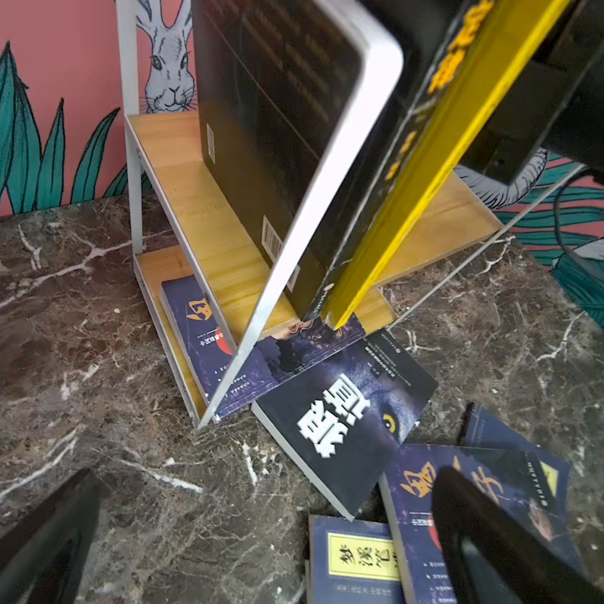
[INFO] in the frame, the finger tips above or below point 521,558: Above.
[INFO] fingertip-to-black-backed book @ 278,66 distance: 12.8 cm.
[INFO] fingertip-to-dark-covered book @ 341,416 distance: 32.6 cm.
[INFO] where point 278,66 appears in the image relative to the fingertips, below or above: Above.
